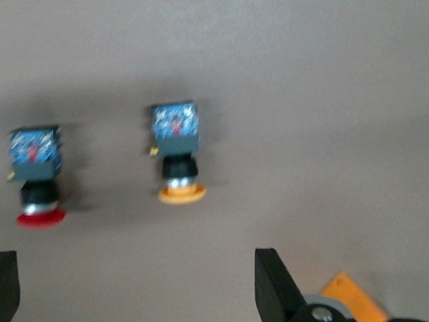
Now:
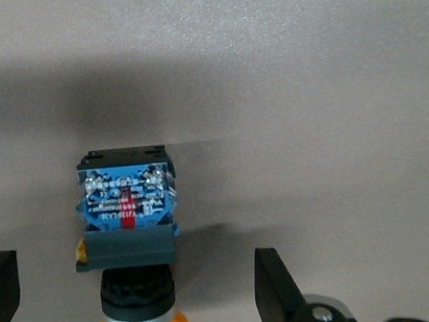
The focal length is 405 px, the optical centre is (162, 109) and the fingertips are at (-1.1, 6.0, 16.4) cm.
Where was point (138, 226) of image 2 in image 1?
[181, 133]
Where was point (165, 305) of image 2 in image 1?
[193, 172]
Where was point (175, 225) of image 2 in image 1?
[198, 137]
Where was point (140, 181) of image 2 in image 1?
[182, 112]
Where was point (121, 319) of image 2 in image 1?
[172, 179]
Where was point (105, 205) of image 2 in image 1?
[166, 124]
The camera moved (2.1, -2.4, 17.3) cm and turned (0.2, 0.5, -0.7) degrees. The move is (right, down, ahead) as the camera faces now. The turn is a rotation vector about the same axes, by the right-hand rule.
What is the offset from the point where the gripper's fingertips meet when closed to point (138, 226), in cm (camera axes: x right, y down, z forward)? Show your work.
Match in image 1: (181, 133)
Lens distortion: small
Corrected for the turn = (181, 133) rotated by (-0.2, -0.5, 0.7) degrees = (177, 135)
Disparity in y = 135 − 226 = -91 px
Pixels from centre = 135 − 109 = 26 px
Depth = (focal length × move down − pixels from centre × move ahead) / disparity = (405 × (-2.4) − 26 × 17.3) / (-91) = (-972 − 449.8) / (-91) = -1421.8 / (-91) = 15.6 cm
Right of the camera = (x − centre x) × depth / focal length = (138 − 162) × 15.6 / 405 = -0.9 cm
Down from the camera = (y − centre y) × depth / focal length = (226 − 109) × 15.6 / 405 = 4.5 cm
Offset = (right, down, depth) − fingertips = (-0.9, 4.5, 15.6) − (-1.1, 6.0, 16.4) = (0.2, -1.5, -0.8) cm
Between the fingers? maybe
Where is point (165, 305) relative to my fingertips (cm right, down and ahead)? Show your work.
Match in image 1: (193, 172)
Lens distortion: small
Corrected for the turn = (193, 172) rotated by (-0.2, -0.5, 0.7) degrees = (189, 174)
Disparity in y = 174 − 305 = -131 px
Pixels from centre = 174 − 109 = 65 px
Depth = (focal length × move down − pixels from centre × move ahead) / disparity = (405 × (-2.4) − 65 × 17.3) / (-131) = (-972 − 1124.5) / (-131) = -2096.5 / (-131) = 16.0 cm
Right of the camera = (x − centre x) × depth / focal length = (165 − 162) × 16.0 / 405 = 0.1 cm
Down from the camera = (y − centre y) × depth / focal length = (305 − 109) × 16.0 / 405 = 7.7 cm
Offset = (right, down, depth) − fingertips = (0.1, 7.7, 16.0) − (-1.1, 6.0, 16.4) = (1.2, 1.7, -0.4) cm
Between the fingers? maybe
